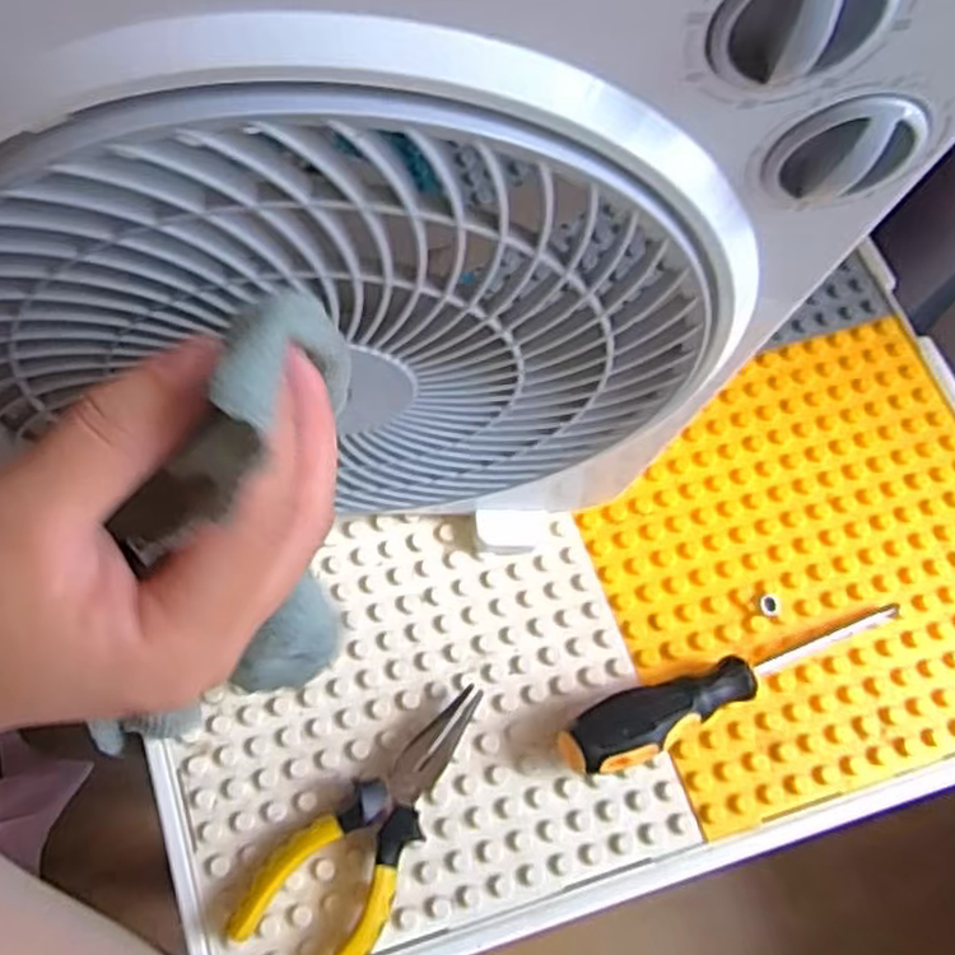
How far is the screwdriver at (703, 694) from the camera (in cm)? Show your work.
Opposite edges: (561, 733), (890, 622)
True size across the line of sight: about 17.5 cm
Size in the image = sqrt((890 - 561)^2 + (733 - 622)^2) = 347 px
Focal length: about 850 px
Distance from the camera = focal length * true size / size in the image = 850 * 17.5 / 347 = 42.9 cm
